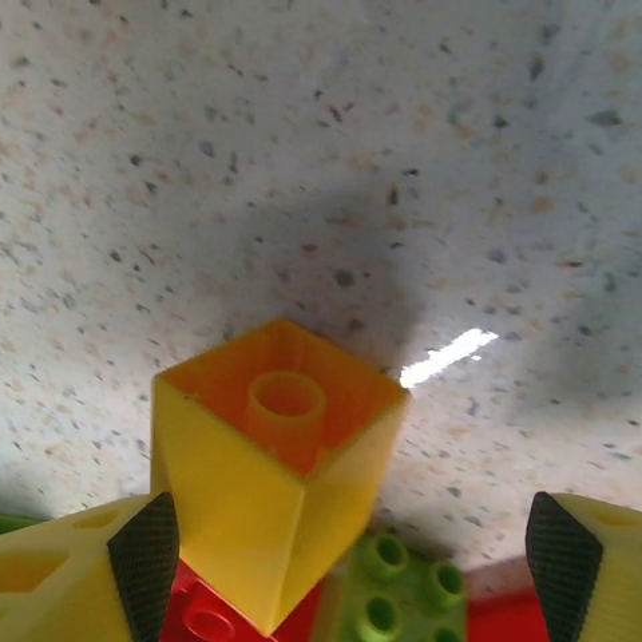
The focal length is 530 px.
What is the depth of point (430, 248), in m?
0.094
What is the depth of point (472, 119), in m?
0.083
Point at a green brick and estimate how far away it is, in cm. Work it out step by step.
Position in the image: (385, 594)
Endpoints: (323, 587), (464, 587)
Size in pixels = 464 - 323 = 141 px
True size ~ 3.4 cm
Depth = focal length * true size / size in pixels = 530 * 3.4 / 141 = 12.8 cm
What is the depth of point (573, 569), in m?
0.076
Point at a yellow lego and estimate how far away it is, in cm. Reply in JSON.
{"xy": [276, 427], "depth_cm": 8.5}
